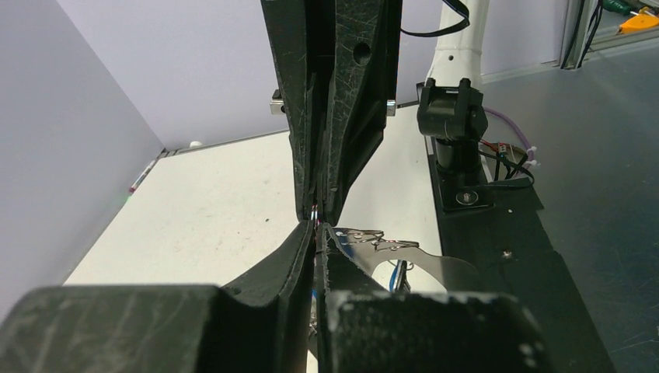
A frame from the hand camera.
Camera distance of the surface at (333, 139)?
0.16 m
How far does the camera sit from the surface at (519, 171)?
0.51 m
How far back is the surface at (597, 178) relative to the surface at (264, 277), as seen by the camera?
0.37 m
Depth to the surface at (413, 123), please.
0.69 m
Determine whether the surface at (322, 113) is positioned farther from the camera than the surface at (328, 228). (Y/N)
Y
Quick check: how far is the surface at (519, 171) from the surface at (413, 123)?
0.24 m
